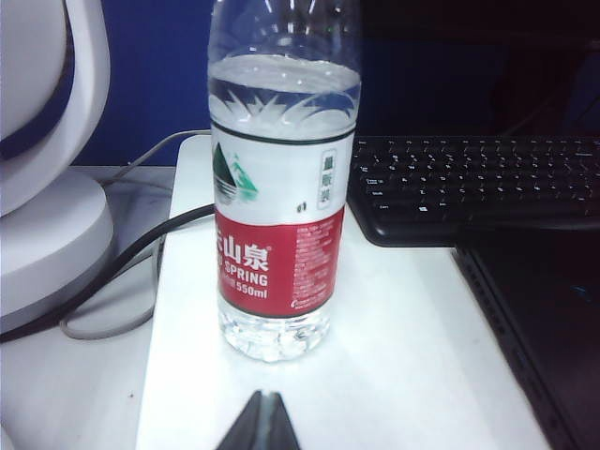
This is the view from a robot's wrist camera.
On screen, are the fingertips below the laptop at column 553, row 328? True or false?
True.
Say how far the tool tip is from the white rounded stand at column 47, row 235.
From the fingertips, the distance to the white rounded stand at column 47, row 235 comes to 22.9 cm.
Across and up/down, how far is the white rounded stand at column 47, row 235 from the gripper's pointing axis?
The in-plane displacement from the gripper axis to the white rounded stand at column 47, row 235 amounts to 15.3 cm left and 5.4 cm down.
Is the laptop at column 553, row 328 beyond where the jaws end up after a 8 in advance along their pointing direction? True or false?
False.
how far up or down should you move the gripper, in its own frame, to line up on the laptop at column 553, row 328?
The up/down move of the end effector in its own frame that lines it up with the laptop at column 553, row 328 is 7.5 cm down.
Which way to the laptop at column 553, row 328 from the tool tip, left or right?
To reach the laptop at column 553, row 328, the hand has to go right.
